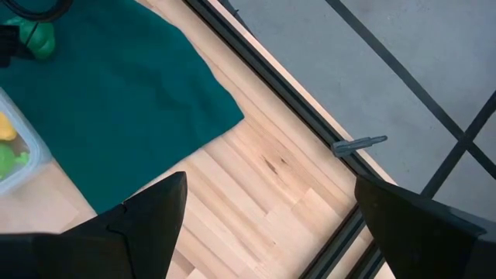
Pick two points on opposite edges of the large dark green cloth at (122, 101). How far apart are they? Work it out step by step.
True size ≈ 24.1 cm
Edge pixels: (59, 19), (172, 165)
Size in pixels = √((172 - 59)² + (165 - 19)²) = 185 px
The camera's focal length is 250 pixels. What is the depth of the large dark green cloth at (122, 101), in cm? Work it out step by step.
Depth = focal length × true size / size in pixels = 250 × 24.1 / 185 = 32.6 cm
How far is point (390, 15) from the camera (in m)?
1.51
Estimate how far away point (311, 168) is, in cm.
37.5
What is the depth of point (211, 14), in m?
0.36
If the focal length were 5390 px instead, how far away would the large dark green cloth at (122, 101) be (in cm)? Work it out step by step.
Depth = focal length × true size / size in pixels = 5390 × 24.1 / 185 = 702.2 cm
